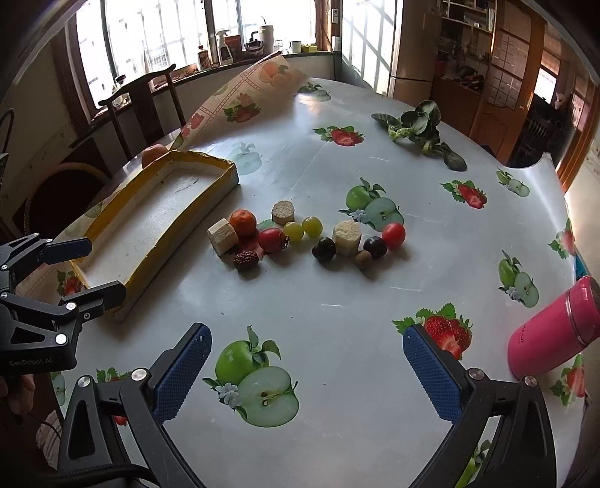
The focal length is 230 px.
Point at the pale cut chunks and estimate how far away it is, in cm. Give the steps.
Pixel: (223, 237)
Edge pixels: (214, 223), (230, 250)
Size in the image = sqrt((230 - 214)^2 + (250 - 223)^2) = 31 px
Physical size ≈ 3.8 cm
Depth = focal length * physical size / size in the image = 230 * 3.8 / 31 = 28.2 cm
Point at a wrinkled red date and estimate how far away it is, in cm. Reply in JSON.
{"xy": [246, 260], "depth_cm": 25.8}
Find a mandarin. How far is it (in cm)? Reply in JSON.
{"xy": [244, 222], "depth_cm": 27.8}
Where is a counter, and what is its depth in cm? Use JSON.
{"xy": [338, 297], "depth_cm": 24.3}
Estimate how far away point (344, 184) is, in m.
0.34
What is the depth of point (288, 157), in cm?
37.5
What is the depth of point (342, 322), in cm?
22.4
